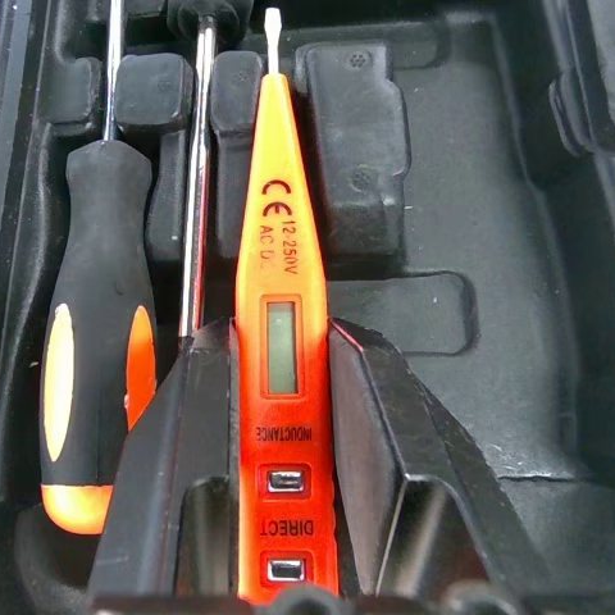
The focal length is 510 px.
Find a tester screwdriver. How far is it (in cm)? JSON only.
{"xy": [278, 333], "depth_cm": 9.2}
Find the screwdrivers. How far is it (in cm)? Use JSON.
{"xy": [95, 346], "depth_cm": 10.1}
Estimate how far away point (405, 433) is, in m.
0.065
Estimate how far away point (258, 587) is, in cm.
8.6
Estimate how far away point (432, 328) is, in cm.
11.4
